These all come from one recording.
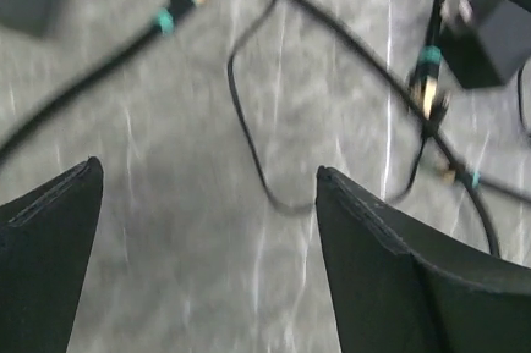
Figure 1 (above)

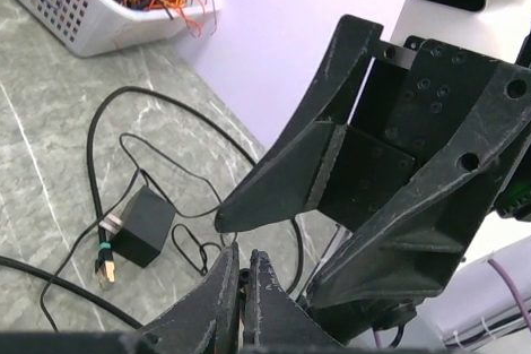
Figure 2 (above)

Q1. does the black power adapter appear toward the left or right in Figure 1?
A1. Right.

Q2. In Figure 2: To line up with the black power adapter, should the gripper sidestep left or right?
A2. Left.

